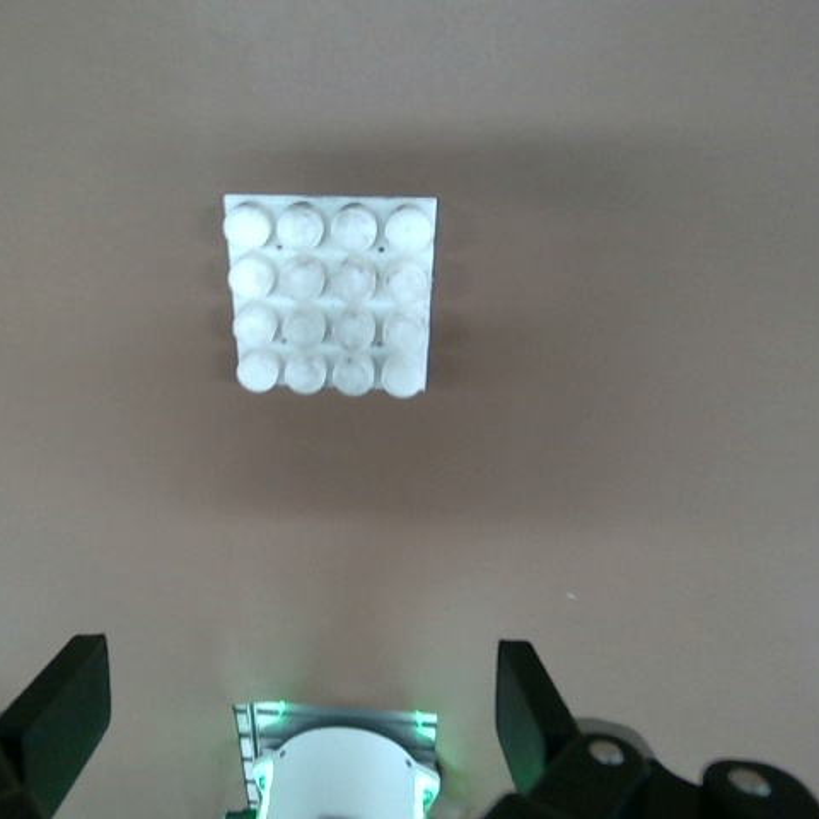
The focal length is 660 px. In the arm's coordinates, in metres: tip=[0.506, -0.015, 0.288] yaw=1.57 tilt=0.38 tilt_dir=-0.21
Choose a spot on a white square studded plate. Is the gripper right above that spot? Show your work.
White square studded plate: at (331, 272)
Spot straight below the gripper: (366, 300)
Gap right in the picture: about -0.022 m
Gap up in the picture: about 0.015 m
Picture right, in the arm's axes = (cos(yaw), sin(yaw)) = (cos(1.57), sin(1.57)) = (0.001, 1.000)
Picture up, in the arm's axes = (-sin(yaw), cos(yaw)) = (-1.000, 0.001)
Move = gap right * picture right + gap up * picture up = -0.022 * (0.001, 1.000) + 0.015 * (-1.000, 0.001) = (-0.015, -0.022) m
Target = tip + move = (0.506, -0.015) + (-0.015, -0.022) = (0.491, -0.037) m
Distance to move = sqrt((-0.015)^2 + (-0.022)^2) = 0.027 m
Lined up (within 0.02 m)? 0.027 >= 0.02, so no
